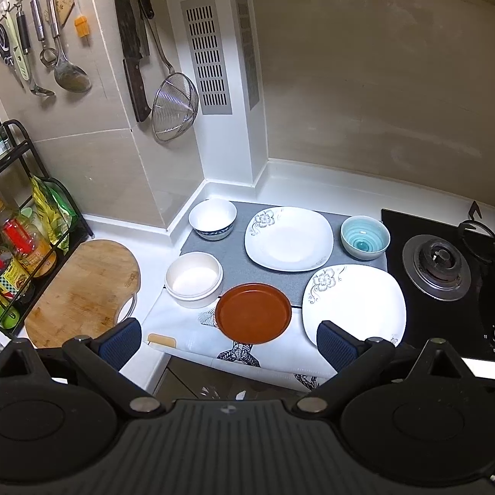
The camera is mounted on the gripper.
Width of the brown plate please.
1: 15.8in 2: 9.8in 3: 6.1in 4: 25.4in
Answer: 3: 6.1in
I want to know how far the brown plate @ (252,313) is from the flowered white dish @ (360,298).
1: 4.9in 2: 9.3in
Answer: 2: 9.3in
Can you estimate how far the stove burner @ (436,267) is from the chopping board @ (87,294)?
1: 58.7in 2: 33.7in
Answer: 2: 33.7in
